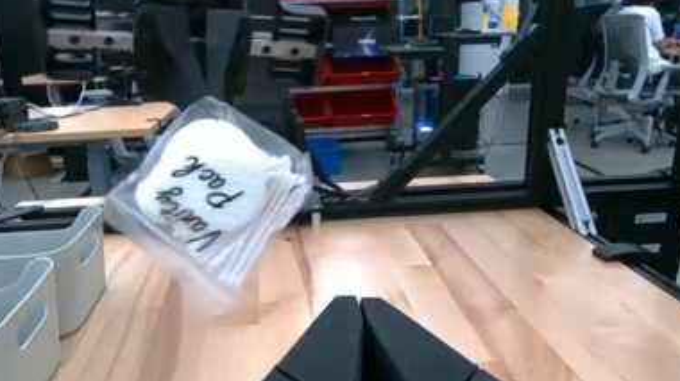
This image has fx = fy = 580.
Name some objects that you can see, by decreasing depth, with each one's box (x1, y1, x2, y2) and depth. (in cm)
1. red plastic bin: [327, 88, 399, 127], 385.5 cm
2. red plastic bin: [320, 57, 401, 86], 366.7 cm

